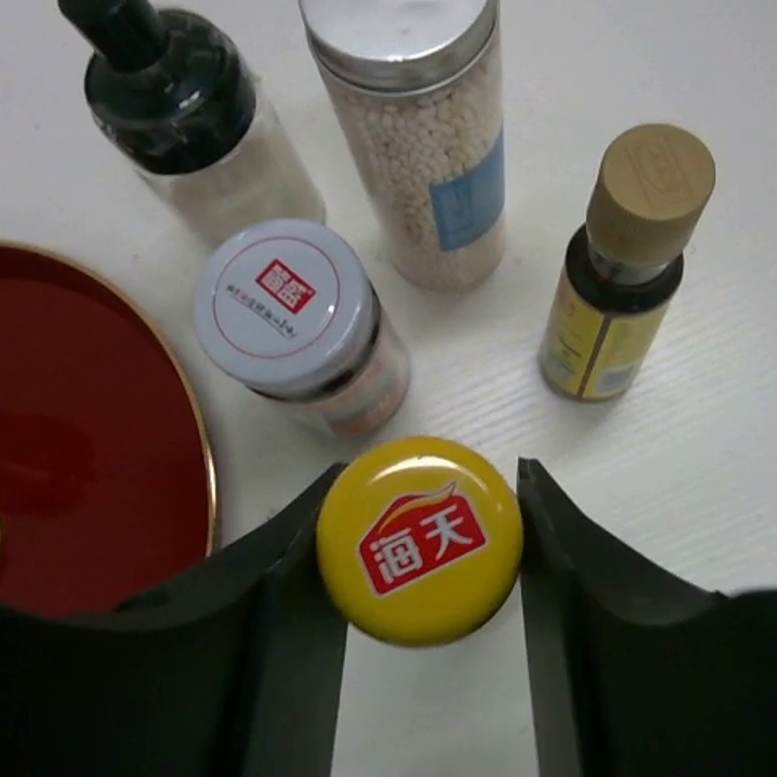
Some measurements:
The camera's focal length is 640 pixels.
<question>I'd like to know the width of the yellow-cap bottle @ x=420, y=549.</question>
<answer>Approximately 33 mm</answer>
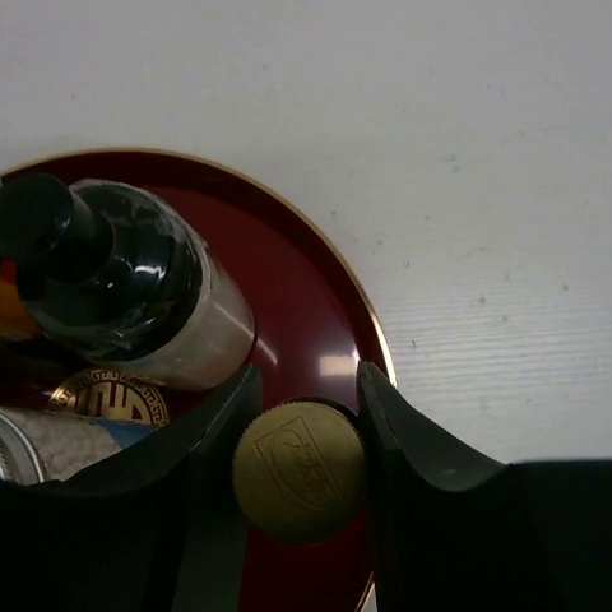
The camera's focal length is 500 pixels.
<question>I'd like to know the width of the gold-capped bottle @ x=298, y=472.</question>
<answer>Approximately 27 mm</answer>
